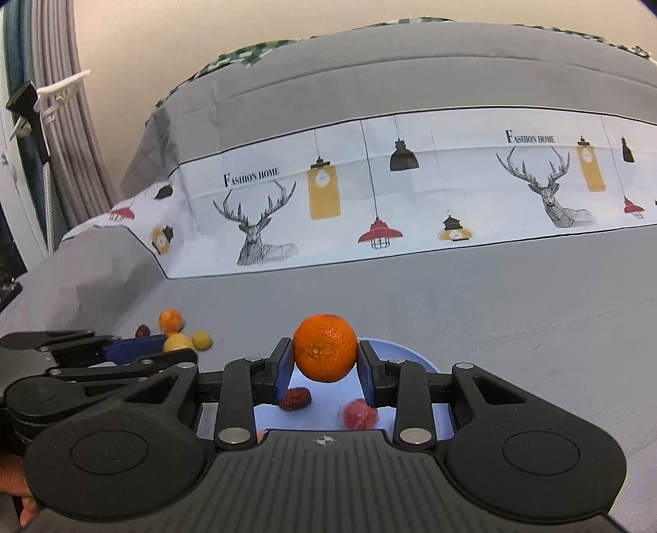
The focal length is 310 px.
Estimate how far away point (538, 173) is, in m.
0.490
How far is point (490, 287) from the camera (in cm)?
36.8
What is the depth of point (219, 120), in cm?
60.4
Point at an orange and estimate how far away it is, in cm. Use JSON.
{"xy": [325, 348], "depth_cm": 13.2}
